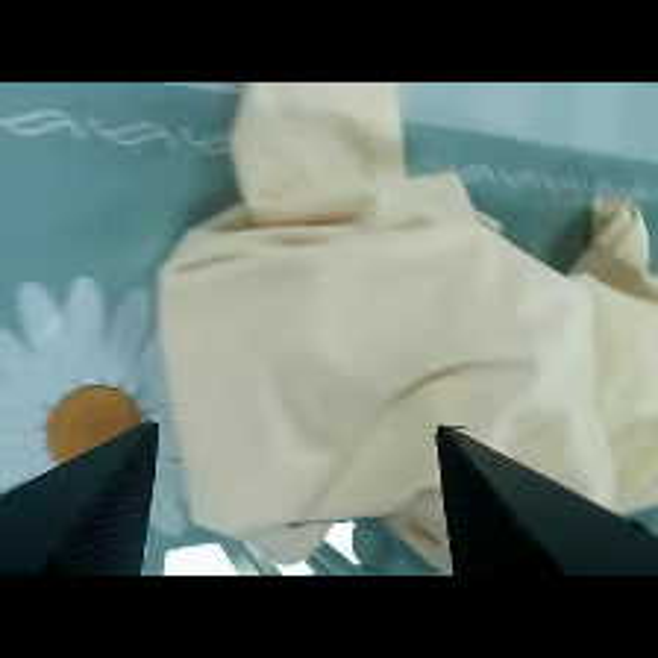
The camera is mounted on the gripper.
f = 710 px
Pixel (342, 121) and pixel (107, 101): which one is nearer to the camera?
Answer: pixel (107, 101)
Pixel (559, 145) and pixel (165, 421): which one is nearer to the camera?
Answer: pixel (165, 421)
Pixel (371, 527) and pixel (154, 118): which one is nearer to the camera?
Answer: pixel (154, 118)
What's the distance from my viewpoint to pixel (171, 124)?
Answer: ~10.6 in
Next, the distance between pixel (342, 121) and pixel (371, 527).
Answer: ~7.9 in
